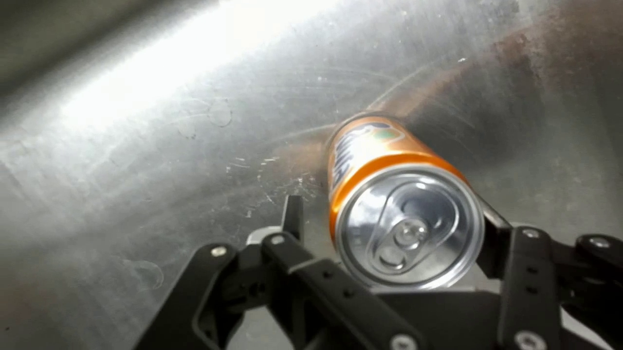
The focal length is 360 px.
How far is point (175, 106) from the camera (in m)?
0.221
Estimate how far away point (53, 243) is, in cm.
24.5
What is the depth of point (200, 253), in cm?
11.2
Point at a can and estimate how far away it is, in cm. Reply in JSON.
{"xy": [407, 219], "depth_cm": 13.0}
